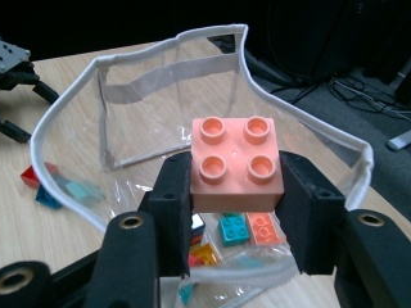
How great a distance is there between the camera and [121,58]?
9.52 inches

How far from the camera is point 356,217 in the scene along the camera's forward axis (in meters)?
0.067

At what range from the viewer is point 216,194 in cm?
9.5

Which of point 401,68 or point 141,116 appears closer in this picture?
point 141,116

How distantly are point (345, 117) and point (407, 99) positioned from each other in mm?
555

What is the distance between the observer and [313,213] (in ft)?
0.236

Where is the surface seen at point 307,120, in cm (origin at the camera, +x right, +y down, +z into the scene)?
(8.4, -2.8, 22.7)

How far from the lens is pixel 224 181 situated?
0.097 metres

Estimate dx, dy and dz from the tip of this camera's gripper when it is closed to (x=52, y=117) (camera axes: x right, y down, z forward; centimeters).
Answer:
(-12.3, -3.3, 9.3)

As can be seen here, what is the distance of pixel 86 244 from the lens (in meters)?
0.340

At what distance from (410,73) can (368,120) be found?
461 millimetres

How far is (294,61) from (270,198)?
1736 millimetres

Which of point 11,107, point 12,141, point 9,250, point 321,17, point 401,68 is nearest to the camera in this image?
point 9,250

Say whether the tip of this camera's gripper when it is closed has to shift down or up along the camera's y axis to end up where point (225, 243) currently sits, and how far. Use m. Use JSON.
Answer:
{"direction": "down", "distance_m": 0.105}

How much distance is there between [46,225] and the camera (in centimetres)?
34.9

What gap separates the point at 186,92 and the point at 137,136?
13.6 centimetres

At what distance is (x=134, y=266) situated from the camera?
0.054 meters

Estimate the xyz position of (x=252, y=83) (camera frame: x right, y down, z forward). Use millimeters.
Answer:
(43, -64, 255)

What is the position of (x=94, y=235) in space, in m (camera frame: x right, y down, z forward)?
(-0.137, 0.101, 0.348)

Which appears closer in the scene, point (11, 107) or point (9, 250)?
point (9, 250)

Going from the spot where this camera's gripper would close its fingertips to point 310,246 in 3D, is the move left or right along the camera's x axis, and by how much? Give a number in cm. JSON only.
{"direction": "right", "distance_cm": 1.7}

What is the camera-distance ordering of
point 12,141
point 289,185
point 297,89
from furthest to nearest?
point 297,89 > point 12,141 > point 289,185

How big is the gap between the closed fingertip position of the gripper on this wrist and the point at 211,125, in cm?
2.2

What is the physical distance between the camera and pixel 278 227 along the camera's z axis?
36.6 centimetres

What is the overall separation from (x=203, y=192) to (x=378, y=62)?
226.0 centimetres

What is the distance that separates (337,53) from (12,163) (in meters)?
1.708

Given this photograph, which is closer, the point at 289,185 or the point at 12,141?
the point at 289,185
